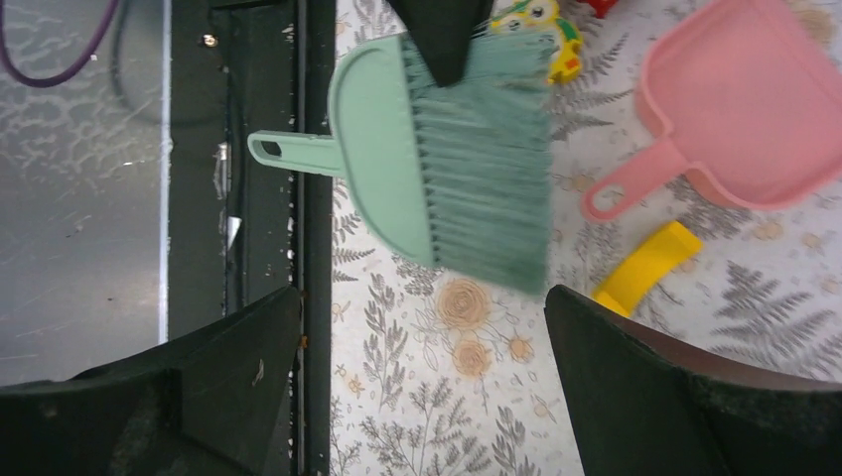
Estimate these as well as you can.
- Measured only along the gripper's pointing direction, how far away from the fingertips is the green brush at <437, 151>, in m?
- Roughly 0.072 meters.
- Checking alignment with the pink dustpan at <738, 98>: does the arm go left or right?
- Going by the photo, right.
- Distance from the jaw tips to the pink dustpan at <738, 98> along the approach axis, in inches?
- 7.5 inches in the pointing direction.
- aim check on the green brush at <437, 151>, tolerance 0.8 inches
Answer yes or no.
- Yes.
